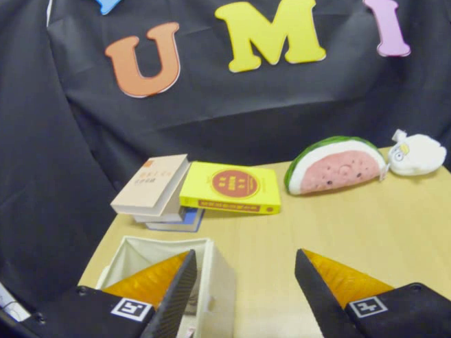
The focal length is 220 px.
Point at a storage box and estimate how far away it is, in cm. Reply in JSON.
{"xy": [143, 253], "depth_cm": 38.2}
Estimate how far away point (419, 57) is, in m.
0.646
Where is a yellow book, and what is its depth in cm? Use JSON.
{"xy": [228, 188], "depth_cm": 60.1}
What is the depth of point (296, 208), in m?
0.594
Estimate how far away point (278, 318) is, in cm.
29.6
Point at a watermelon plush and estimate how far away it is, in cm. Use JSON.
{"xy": [341, 162], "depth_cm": 56.9}
